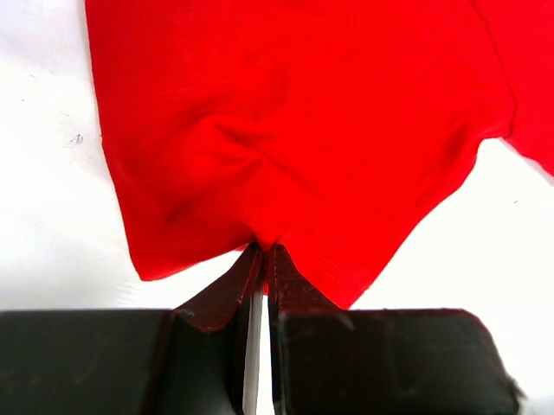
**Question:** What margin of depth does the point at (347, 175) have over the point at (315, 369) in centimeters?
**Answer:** about 12.8 centimetres

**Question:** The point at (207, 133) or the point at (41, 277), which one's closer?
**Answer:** the point at (207, 133)

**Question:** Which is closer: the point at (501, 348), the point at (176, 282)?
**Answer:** the point at (176, 282)

